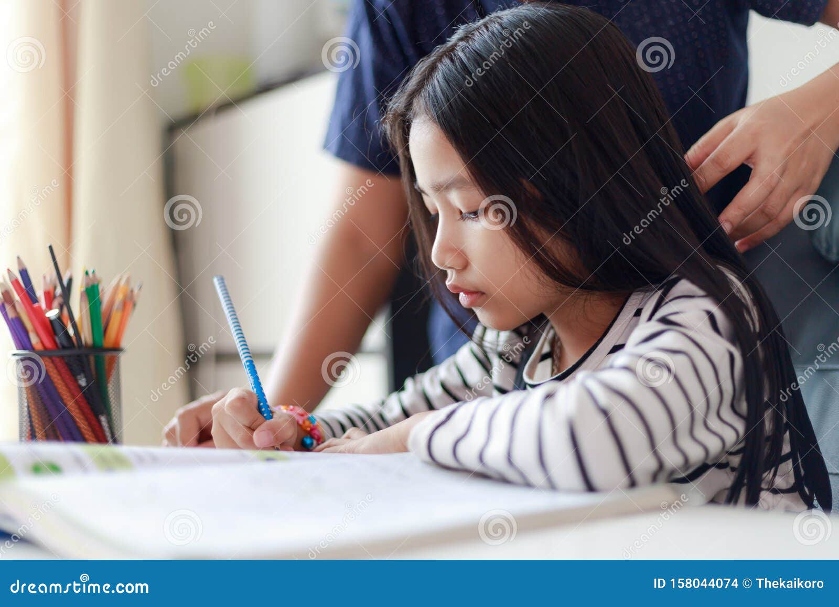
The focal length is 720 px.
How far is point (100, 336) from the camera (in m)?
0.681
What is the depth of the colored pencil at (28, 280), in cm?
68.8
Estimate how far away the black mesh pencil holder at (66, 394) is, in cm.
65.2
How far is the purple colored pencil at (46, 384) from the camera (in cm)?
64.7
